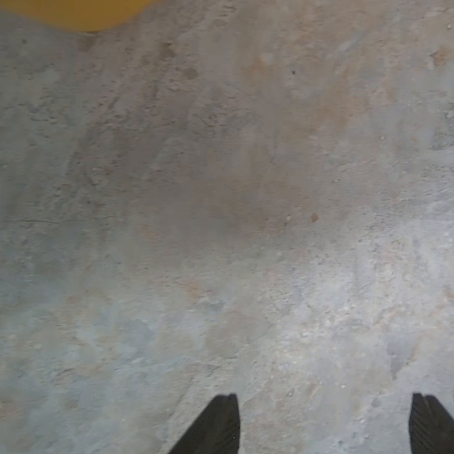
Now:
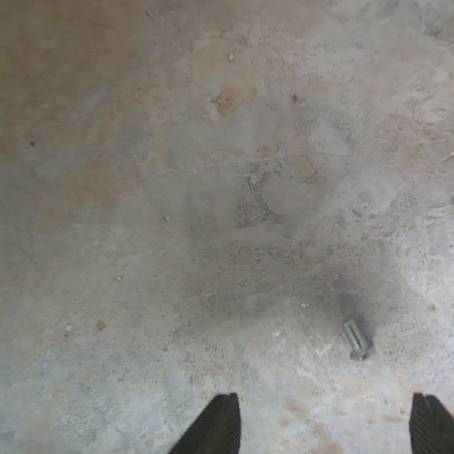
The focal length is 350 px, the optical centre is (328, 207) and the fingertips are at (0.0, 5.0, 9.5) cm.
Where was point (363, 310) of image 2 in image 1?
out of view
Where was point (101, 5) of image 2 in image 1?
out of view
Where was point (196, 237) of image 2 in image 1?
[400, 154]
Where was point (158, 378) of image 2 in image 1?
[350, 264]
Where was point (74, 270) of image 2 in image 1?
[303, 172]
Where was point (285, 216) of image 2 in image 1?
out of view
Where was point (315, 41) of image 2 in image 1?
out of view
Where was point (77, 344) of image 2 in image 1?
[293, 232]
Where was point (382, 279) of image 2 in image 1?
out of view
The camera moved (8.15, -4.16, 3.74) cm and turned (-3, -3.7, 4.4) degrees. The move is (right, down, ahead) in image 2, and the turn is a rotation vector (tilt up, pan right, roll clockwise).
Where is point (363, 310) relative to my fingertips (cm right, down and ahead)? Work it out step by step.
In image 1: out of view, so can't triangulate
Depth: about 11.5 cm
Right of the camera: about 1.1 cm
Down from the camera: about 3.2 cm
From the fingertips = (right, down, depth) - fingertips = (1.1, 3.2, 11.5) - (0.0, 5.0, 9.5) = (1.1, -1.8, 2.0) cm
Between the fingers? no
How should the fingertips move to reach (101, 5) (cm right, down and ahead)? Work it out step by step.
In image 1: out of view, so can't triangulate
Depth: about 9.9 cm
Right of the camera: about -6.4 cm
Down from the camera: about -5.4 cm
From the fingertips = (right, down, depth) - fingertips = (-6.4, -5.4, 9.9) - (0.0, 5.0, 9.5) = (-6.4, -10.4, 0.4) cm
Between the fingers? no
